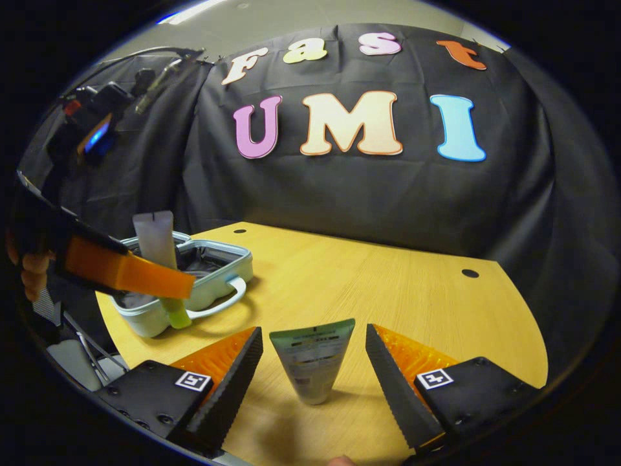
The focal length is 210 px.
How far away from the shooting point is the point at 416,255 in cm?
59.7

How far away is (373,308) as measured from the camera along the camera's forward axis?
0.36m

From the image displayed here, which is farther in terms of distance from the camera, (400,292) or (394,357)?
(400,292)

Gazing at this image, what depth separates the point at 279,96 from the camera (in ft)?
2.25

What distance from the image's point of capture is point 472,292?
14.39 inches

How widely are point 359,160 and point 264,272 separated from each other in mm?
512

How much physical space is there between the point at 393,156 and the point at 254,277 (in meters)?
0.60

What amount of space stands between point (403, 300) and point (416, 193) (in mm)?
421

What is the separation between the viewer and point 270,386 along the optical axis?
19.1 cm

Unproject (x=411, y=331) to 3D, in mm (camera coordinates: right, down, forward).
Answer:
(172, 190, 285)

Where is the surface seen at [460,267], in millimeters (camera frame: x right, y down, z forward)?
(448, 113, 492)

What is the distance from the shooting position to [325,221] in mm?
781

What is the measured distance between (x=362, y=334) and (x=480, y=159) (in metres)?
0.70

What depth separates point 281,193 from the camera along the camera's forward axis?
81.4 centimetres

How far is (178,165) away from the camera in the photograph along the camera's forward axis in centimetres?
91.1

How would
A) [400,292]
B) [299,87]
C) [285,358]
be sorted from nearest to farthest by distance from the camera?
[285,358], [400,292], [299,87]

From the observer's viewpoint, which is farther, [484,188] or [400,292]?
[484,188]

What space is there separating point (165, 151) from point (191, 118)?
0.28 meters

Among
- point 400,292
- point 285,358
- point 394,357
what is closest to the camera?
point 394,357

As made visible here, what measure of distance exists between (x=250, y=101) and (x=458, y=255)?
1.13m

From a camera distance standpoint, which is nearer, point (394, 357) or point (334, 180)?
point (394, 357)

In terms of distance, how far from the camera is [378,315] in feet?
1.11

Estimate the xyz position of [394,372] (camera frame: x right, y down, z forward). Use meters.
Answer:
(0.042, 0.080, 0.076)
